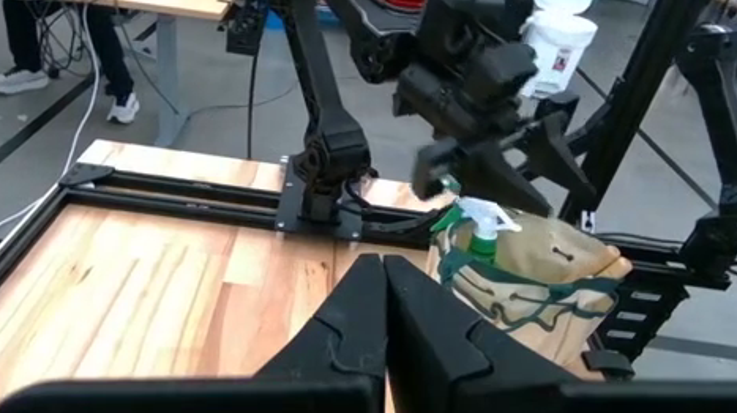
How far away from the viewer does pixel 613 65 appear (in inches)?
175.39

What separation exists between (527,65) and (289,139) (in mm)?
2342

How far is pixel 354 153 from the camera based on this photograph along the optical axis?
68.1cm

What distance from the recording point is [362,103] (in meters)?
3.308

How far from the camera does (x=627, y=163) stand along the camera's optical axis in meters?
3.236

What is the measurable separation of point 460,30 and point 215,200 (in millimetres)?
466

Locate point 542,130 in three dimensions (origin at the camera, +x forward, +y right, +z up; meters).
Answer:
(0.460, 0.153, 0.068)

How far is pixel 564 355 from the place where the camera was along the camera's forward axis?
1.940 feet

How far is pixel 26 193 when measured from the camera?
77.82 inches

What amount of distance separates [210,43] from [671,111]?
3.610m

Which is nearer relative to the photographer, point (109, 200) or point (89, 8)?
point (109, 200)

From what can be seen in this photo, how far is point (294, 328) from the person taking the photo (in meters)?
0.602

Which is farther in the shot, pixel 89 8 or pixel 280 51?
pixel 280 51

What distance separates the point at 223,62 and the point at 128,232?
2.945 m

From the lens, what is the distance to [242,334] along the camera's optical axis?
22.75 inches

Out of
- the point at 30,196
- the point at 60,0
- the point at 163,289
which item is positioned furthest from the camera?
the point at 30,196

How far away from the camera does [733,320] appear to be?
2.182 metres

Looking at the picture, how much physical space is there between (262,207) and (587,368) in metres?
0.487

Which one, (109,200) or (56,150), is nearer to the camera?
(109,200)

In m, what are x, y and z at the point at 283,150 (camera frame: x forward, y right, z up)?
(2.592, -0.439, 0.287)

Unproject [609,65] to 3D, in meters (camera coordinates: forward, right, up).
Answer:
(4.435, 2.051, 1.205)

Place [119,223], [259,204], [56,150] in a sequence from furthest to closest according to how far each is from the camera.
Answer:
[56,150] > [259,204] > [119,223]

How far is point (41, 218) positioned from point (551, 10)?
373.0cm
